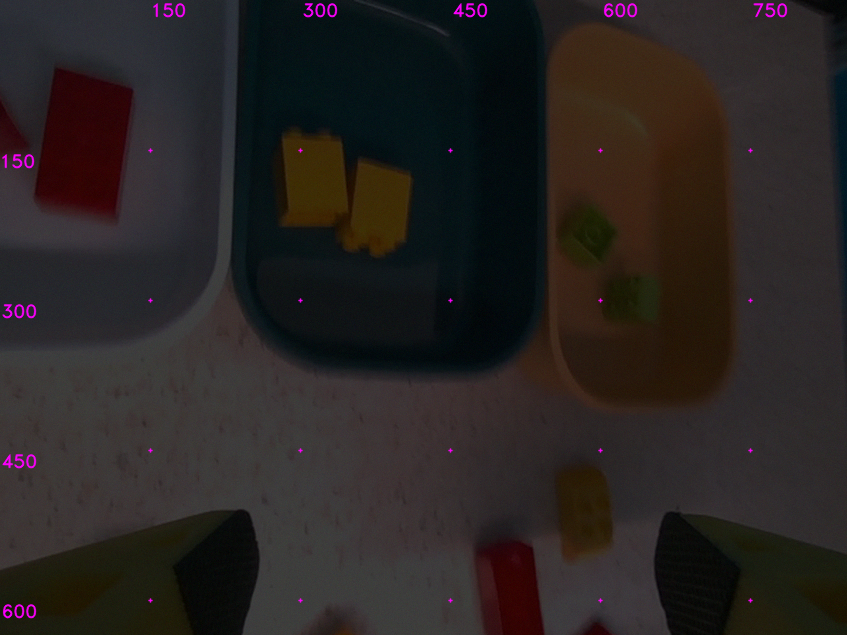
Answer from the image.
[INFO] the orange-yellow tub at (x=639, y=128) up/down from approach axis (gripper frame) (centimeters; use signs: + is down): -2.4
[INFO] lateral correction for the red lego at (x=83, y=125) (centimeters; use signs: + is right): -17.3
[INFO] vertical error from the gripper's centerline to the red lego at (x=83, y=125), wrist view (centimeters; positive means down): -4.6
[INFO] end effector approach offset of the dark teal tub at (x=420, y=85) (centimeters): 32.1
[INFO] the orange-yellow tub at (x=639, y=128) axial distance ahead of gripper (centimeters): 40.0
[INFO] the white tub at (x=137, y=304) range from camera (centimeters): 27.4
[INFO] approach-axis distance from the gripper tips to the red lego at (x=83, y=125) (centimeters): 19.8
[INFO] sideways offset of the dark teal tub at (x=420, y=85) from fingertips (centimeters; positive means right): -2.5
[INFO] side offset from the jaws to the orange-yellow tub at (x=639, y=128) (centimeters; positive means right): +14.4
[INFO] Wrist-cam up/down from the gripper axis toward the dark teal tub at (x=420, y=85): up
